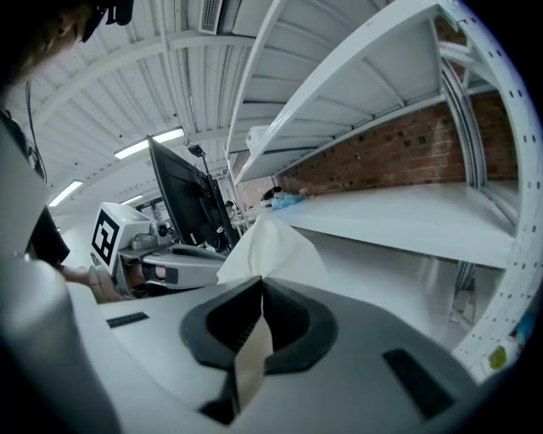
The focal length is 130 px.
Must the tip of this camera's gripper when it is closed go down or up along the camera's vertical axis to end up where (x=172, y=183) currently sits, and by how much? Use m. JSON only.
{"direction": "up", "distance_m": 0.238}

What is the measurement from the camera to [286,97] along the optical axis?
2.566ft

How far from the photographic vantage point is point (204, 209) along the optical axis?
0.950 m

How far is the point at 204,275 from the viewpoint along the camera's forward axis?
5.12 inches

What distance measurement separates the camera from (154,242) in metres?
0.147

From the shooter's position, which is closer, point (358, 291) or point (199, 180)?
point (358, 291)

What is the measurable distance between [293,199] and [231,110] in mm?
2178

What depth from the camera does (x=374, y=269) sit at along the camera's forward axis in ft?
1.897

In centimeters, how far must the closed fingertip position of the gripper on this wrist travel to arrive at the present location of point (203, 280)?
6.9

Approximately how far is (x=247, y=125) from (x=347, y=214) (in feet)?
3.852

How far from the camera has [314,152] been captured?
102.0cm

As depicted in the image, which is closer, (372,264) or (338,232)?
(338,232)

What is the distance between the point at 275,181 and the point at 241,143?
2.441ft

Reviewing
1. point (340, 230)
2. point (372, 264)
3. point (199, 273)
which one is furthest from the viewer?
point (372, 264)

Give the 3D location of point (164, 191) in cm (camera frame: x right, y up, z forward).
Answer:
(-51.8, 12.2, 56.7)

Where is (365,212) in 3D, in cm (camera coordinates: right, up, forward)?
(31.2, 1.0, 33.6)

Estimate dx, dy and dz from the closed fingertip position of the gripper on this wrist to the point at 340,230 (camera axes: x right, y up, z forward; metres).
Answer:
(0.234, 0.009, 0.239)

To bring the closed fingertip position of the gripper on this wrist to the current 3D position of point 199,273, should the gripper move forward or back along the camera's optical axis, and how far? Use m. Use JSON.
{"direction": "forward", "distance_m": 0.022}

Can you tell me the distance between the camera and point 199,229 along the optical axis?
769mm

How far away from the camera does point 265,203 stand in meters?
1.536

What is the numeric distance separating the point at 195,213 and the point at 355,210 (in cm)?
87.5

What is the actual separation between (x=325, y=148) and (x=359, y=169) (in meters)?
0.311

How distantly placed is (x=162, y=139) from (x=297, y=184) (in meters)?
2.081

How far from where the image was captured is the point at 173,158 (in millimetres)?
732

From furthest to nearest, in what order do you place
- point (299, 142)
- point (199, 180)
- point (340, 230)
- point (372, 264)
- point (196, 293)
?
1. point (199, 180)
2. point (299, 142)
3. point (372, 264)
4. point (340, 230)
5. point (196, 293)

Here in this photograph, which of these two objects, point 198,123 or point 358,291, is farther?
point 198,123

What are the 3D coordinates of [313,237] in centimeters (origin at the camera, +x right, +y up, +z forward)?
(52.8, -23.8, 130.2)
